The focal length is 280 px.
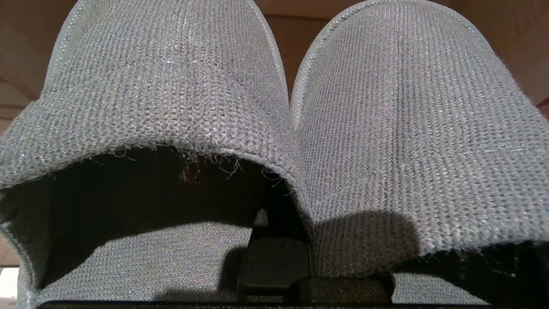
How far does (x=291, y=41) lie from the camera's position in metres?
0.94

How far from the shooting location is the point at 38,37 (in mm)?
653

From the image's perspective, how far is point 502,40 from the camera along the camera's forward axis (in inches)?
27.69

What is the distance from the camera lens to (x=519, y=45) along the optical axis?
0.65 m

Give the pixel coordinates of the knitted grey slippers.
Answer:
[386, 128]

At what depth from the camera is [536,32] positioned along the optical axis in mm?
614

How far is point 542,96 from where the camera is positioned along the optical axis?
59.1 cm

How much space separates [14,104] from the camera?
2.364ft

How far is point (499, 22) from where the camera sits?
0.72 meters
